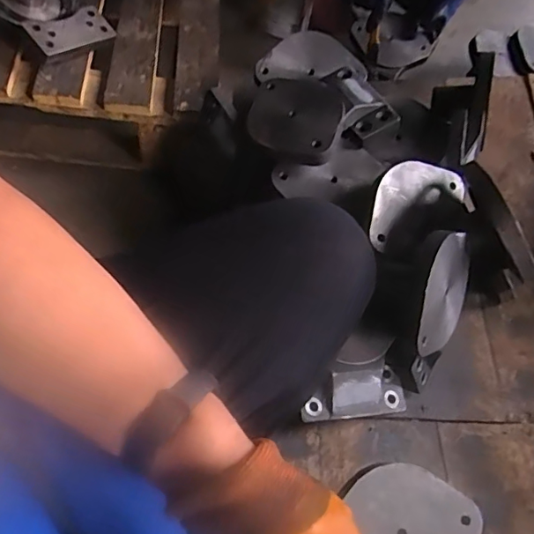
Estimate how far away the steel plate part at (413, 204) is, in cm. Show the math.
Opposite edges: (371, 244), (461, 177)
Physical size ≈ 15.0 cm
Size in pixels = √((461 - 371)² + (244 - 177)²) = 112 px
Focal length ≈ 520 px
Depth = focal length × physical size / size in pixels = 520 × 15.0 / 112 = 69.6 cm
